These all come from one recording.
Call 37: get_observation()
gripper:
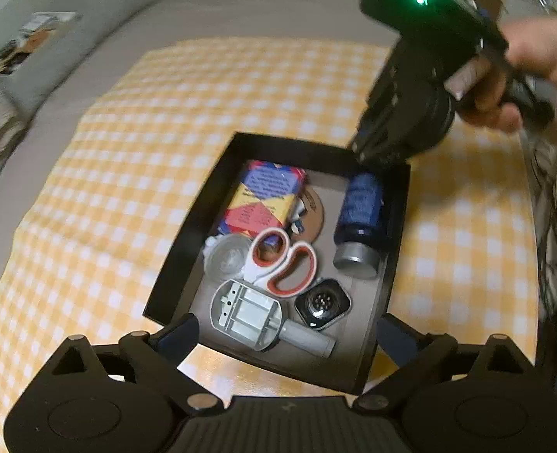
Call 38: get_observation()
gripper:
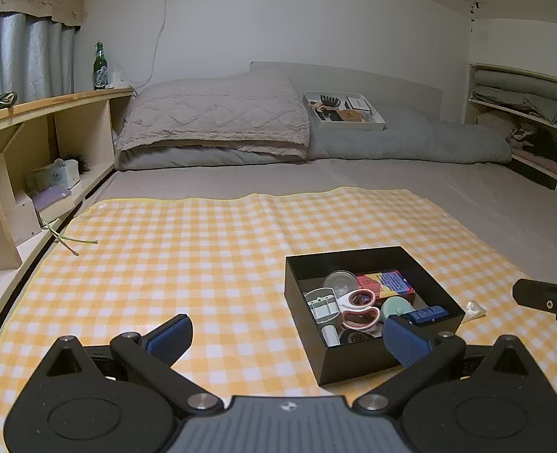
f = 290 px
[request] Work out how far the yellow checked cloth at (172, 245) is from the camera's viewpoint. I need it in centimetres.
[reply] 54.7 cm.
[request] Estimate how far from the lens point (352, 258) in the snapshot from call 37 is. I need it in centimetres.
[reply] 22.6 cm.
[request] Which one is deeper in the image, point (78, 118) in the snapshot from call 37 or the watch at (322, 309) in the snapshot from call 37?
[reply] Point (78, 118) in the snapshot from call 37.
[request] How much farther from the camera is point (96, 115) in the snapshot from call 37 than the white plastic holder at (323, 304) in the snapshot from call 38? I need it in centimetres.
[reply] 7.2 cm.
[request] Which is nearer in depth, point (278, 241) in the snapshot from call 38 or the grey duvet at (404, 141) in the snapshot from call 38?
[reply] Point (278, 241) in the snapshot from call 38.
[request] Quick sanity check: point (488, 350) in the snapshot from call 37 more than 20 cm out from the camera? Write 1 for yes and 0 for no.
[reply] 0
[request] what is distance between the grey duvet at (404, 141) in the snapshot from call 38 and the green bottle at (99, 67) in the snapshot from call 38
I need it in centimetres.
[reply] 146.9 cm.
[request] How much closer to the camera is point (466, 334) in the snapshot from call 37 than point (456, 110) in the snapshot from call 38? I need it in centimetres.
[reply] 133.8 cm.
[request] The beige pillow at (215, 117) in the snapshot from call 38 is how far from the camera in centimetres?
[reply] 97.5 cm.
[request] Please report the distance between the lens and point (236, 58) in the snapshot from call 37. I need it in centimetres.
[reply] 48.1 cm.
